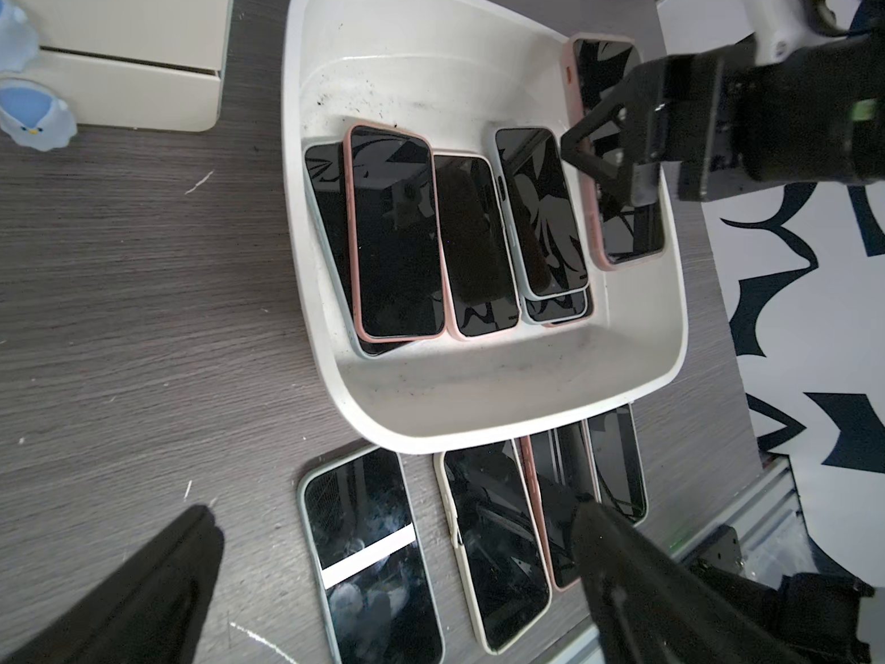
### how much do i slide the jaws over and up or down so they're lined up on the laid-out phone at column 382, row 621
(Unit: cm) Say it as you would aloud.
Left: zero centimetres, down: twenty centimetres.

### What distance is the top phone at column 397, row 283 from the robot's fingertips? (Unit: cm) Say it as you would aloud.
Nineteen centimetres.

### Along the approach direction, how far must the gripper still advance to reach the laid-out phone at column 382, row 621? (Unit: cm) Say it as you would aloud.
Eight centimetres.

